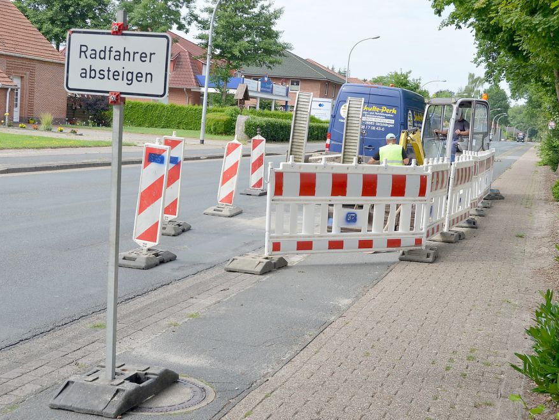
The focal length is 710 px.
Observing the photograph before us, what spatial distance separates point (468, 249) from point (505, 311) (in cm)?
392

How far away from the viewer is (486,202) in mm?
17914

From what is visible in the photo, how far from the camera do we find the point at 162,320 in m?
6.32

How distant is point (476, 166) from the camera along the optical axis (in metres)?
13.8

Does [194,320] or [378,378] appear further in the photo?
[194,320]

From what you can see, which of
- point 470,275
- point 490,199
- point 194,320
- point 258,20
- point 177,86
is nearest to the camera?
point 194,320

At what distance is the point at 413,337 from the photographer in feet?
19.3

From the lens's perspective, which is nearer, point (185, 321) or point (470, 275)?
point (185, 321)

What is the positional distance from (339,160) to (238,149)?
19.4 feet

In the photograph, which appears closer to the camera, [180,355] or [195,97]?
[180,355]

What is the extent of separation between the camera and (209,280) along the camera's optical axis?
8121 mm

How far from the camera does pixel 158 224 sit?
8640 mm

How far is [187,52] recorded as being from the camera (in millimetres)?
73732

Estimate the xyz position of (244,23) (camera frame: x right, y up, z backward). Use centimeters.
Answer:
(-275, 1481, -5608)

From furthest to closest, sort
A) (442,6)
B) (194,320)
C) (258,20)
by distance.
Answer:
(258,20)
(442,6)
(194,320)

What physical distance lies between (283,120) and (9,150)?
25.6 metres

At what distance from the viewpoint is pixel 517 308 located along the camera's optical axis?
709cm

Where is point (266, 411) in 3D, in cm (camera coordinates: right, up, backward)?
(-8, -121, -425)

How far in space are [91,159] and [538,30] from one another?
1352cm

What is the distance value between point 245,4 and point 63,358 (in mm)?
53971

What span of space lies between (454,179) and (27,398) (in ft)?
27.0

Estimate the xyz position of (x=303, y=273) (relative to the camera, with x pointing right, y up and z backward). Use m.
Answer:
(0.29, -0.77, -8.55)

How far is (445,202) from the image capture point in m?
11.2
